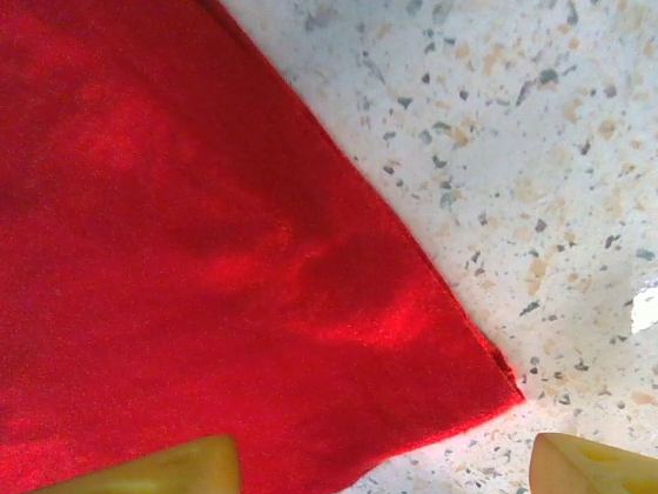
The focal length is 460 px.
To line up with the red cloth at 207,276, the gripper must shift left.
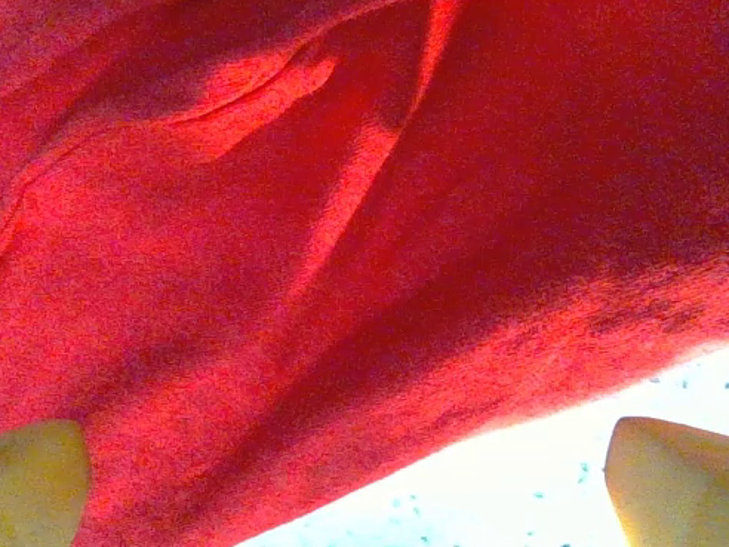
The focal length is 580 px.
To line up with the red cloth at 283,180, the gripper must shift left.
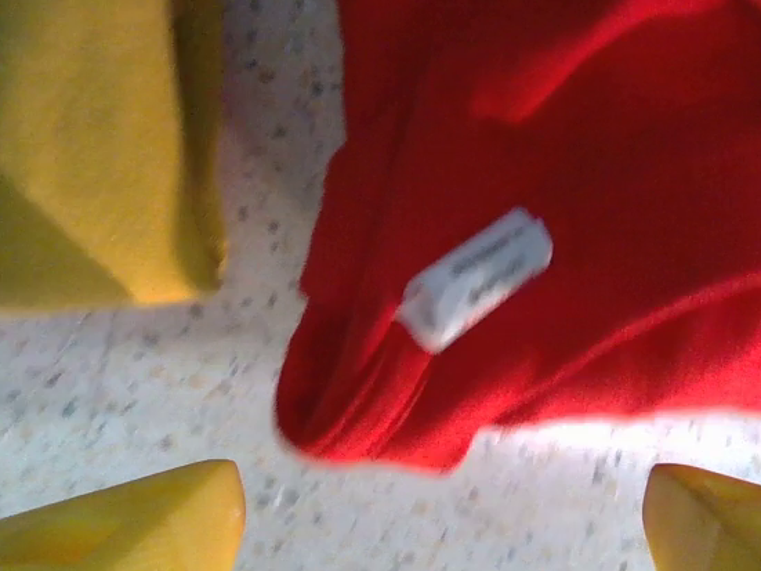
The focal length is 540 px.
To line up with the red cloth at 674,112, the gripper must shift right.
